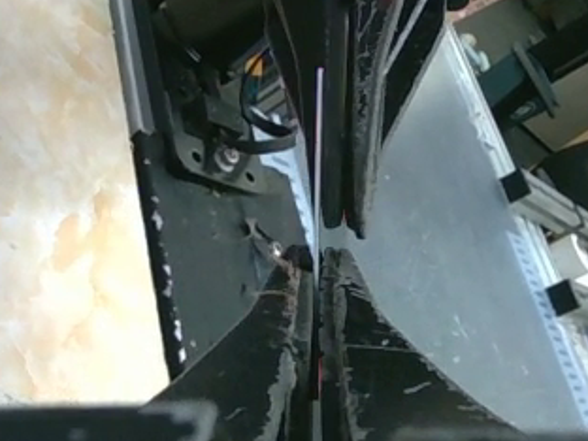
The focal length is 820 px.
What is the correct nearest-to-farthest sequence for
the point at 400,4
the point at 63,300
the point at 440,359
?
1. the point at 400,4
2. the point at 63,300
3. the point at 440,359

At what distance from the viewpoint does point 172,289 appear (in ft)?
1.17

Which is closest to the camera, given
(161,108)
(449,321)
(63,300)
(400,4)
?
(400,4)

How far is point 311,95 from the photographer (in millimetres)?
187

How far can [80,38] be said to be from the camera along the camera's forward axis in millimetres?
390

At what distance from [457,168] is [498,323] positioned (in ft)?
0.53

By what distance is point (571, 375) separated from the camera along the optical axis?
28.70 inches

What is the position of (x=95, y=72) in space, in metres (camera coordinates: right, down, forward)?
(-0.095, -0.071, 0.387)

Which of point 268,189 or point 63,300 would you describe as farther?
point 268,189

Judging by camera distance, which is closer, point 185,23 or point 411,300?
point 185,23

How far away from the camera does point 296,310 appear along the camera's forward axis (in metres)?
0.11

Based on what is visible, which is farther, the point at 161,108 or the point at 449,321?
the point at 449,321

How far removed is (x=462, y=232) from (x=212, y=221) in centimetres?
33.0

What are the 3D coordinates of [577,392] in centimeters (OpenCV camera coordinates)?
(25.1, 15.1, 72.3)

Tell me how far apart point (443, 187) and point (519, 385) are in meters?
0.17

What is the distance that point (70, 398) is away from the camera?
29.1 centimetres

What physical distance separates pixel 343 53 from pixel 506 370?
47.3 cm

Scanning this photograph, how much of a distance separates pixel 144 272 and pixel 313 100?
0.18 metres

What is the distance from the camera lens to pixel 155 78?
1.350 ft

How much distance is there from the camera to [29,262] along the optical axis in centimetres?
30.3

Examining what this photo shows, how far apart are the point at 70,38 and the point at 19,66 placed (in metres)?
0.04

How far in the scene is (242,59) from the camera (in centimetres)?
43.7

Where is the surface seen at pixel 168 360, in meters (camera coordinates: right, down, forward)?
(-0.051, 0.057, 0.339)
